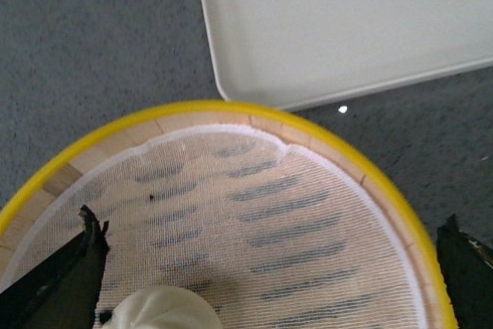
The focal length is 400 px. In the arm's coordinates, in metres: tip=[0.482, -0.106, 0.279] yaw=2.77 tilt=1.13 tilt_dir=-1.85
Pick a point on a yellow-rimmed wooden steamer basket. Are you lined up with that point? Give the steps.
Yellow-rimmed wooden steamer basket: at (236, 203)
Spot straight below the gripper: (288, 327)
Offset right in the image ≈ -0.023 m
Offset up in the image ≈ 0.064 m
Image right, in the arm's axes = (cos(yaw), sin(yaw)) = (cos(2.77), sin(2.77)) = (-0.932, 0.363)
Image up, in the arm's axes = (-sin(yaw), cos(yaw)) = (-0.363, -0.932)
Move = offset right * image right + offset up * image up = -0.023 * (-0.932, 0.363) + 0.064 * (-0.363, -0.932) = (-0.002, -0.068) m
Goal = tip + move = (0.482, -0.106) + (-0.002, -0.068) = (0.480, -0.174) m
Length of the move = sqrt((-0.002)^2 + (-0.068)^2) = 0.068 m
Lined up (within 0.02 m)? 0.068 >= 0.02, so no
